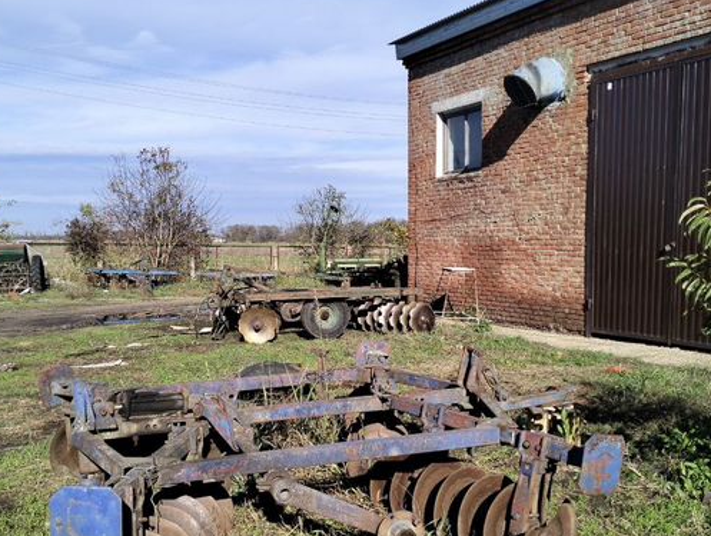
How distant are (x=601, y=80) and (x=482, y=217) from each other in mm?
3197

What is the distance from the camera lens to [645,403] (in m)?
6.83

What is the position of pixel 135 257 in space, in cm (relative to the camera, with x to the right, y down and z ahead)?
(-844, -38, 2938)

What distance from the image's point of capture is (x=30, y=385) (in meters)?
8.73

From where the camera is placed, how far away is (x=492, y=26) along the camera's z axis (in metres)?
13.3

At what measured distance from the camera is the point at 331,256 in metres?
29.1

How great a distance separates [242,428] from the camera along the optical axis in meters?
3.89

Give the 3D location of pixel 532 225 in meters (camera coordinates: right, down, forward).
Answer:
(2.85, -0.68, 12.56)

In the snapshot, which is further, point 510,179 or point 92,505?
point 510,179

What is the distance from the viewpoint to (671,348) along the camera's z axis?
10.3m

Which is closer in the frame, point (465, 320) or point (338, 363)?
point (338, 363)

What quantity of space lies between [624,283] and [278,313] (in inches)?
204

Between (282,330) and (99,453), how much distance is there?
9252 millimetres

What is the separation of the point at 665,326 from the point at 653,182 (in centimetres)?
195

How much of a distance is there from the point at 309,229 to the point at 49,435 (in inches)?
964

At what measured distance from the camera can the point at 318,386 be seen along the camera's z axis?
17.8 feet

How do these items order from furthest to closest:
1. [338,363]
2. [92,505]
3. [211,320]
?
[211,320], [338,363], [92,505]

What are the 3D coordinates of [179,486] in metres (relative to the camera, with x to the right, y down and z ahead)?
(-0.92, 1.15, 3.97)

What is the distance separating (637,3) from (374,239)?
63.0ft

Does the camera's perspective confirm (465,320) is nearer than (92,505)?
No

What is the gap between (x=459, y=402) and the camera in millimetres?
4488

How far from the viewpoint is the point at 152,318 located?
15714 millimetres

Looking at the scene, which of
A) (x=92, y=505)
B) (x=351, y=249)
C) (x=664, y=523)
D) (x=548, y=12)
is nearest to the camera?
(x=92, y=505)
